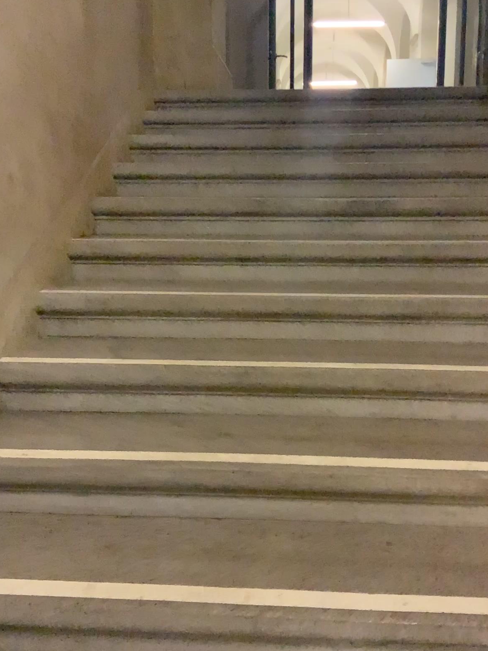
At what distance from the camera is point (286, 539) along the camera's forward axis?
5.13 feet

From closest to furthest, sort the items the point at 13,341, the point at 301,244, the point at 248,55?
the point at 13,341 → the point at 301,244 → the point at 248,55

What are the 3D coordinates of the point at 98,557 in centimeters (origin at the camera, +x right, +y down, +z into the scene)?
(-32, 51, 150)

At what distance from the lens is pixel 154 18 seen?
3.59m

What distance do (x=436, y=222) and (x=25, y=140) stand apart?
61.4 inches

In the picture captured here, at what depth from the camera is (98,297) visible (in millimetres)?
2330

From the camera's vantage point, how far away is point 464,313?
2177 millimetres

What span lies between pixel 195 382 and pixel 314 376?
345 millimetres

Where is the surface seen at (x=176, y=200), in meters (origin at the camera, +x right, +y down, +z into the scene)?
(-0.29, -0.54, 2.83)

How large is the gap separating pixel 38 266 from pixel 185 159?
112cm

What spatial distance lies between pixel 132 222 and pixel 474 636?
1956mm

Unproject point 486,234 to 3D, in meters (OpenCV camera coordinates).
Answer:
(0.93, -0.35, 2.53)

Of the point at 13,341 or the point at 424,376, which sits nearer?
the point at 424,376

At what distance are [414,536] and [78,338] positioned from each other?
3.94 ft

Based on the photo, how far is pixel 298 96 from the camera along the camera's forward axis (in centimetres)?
381

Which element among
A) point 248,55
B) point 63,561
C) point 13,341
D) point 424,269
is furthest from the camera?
point 248,55

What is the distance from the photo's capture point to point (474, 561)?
1475mm

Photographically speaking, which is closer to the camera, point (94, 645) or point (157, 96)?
point (94, 645)

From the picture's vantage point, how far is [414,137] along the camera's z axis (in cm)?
320

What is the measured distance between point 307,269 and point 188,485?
1.04m

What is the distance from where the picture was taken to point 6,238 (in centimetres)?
203

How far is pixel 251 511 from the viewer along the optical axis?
1.65m

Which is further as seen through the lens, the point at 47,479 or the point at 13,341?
the point at 13,341
